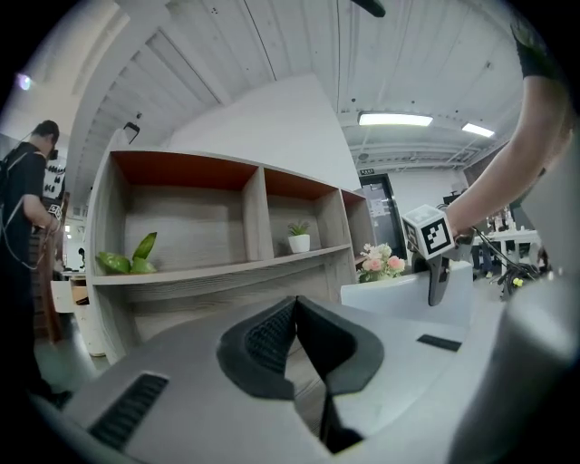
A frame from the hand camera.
Which has the larger depth value, point (178,156) or point (373,138)?
point (373,138)

does point (377,157) exceed 140 cm in distance from the camera
Return a boolean.
true

Depth reading at point (314,130)?
~85.3 cm

closer to camera: point (181,315) or point (345,314)?
point (345,314)

